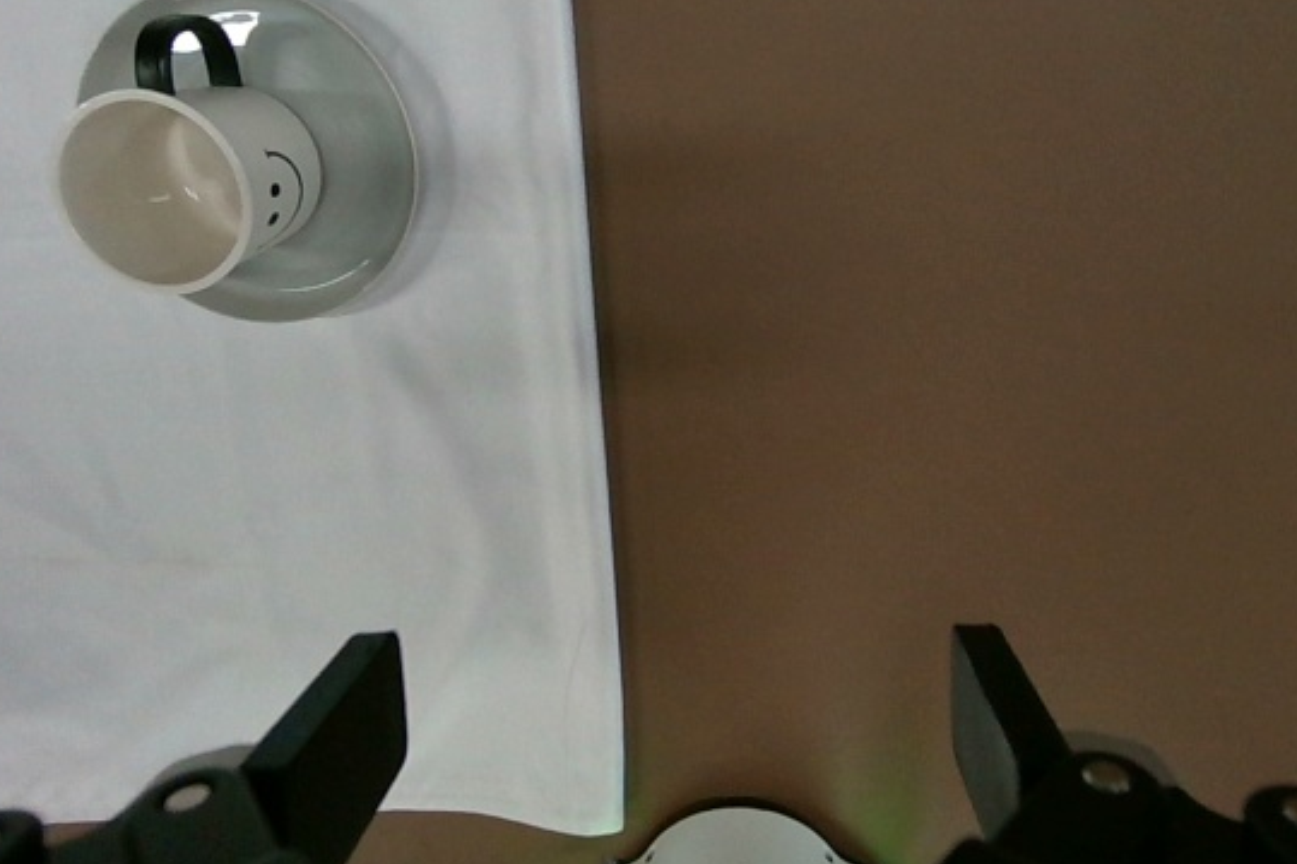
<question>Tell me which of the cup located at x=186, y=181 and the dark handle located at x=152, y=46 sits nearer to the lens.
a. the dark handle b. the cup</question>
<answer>a</answer>
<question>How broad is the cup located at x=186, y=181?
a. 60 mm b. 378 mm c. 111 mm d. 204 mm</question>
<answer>c</answer>
